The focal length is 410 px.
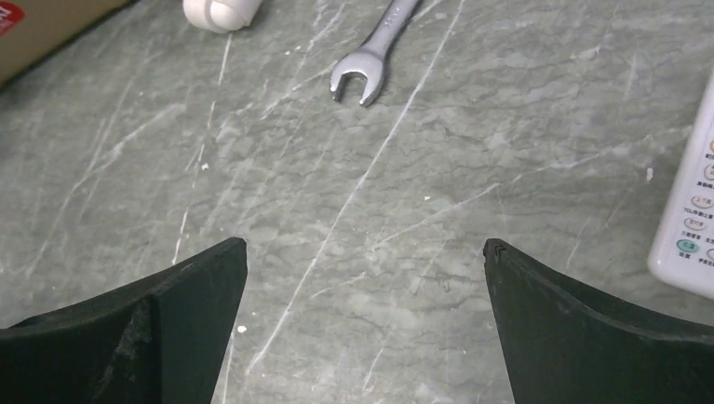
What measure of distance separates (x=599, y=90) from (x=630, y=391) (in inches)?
9.00

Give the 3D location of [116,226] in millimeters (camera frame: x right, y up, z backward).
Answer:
(-226, -23, -392)

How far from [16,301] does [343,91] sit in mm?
406

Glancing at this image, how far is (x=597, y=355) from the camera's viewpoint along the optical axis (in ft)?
0.227

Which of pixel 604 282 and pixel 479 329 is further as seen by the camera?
pixel 479 329

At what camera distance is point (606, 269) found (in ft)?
0.720

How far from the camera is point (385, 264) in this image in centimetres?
27.4

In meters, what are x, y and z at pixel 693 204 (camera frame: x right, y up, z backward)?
(0.170, -0.001, -0.194)

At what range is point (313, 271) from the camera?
0.296 metres

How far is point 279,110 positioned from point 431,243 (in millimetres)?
170

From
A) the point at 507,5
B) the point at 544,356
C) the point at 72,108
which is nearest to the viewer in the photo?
the point at 544,356

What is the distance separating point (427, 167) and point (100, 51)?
408 mm

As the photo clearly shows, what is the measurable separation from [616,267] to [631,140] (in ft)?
0.246

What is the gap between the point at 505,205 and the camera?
0.249 m

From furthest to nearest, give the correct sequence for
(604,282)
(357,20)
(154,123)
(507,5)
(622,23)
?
(154,123) → (357,20) → (507,5) → (622,23) → (604,282)

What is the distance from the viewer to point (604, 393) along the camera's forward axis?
6.7 centimetres

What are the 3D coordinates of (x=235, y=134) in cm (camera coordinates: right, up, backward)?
(-10.4, 5.8, -35.2)

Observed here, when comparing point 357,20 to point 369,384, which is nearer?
point 369,384

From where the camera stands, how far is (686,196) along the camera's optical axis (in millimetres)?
196

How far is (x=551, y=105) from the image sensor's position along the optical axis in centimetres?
24.8

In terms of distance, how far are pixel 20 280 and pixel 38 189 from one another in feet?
0.319

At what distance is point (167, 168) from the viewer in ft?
1.243

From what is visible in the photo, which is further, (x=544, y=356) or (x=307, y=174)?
(x=307, y=174)
